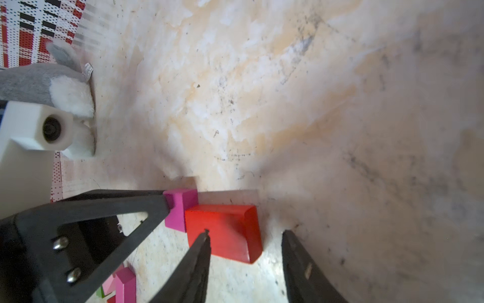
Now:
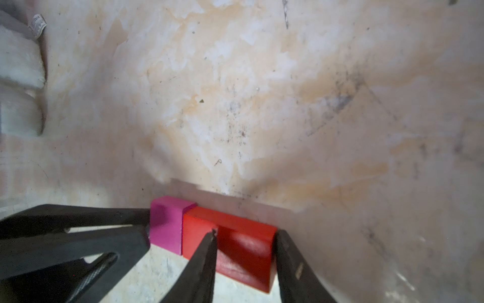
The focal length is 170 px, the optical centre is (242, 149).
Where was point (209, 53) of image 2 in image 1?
[199, 44]
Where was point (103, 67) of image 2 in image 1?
[129, 86]
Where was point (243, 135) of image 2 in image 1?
[232, 102]
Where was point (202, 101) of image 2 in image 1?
[198, 85]
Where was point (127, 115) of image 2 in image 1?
[148, 118]
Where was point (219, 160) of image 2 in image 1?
[217, 131]
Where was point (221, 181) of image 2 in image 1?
[220, 149]
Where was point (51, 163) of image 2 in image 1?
[102, 175]
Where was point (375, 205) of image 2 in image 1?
[351, 128]
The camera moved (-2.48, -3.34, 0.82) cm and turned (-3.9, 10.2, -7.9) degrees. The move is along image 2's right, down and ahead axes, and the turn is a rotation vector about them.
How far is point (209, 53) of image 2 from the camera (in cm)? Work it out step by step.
Same point in image 1: (199, 44)
Lens distortion: small, but non-square pixels can throw off triangulation
Estimated depth ~ 12.2 cm
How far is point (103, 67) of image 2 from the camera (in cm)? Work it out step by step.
Same point in image 1: (129, 86)
Lens distortion: small, but non-square pixels can throw off triangulation
Estimated depth ~ 18.5 cm
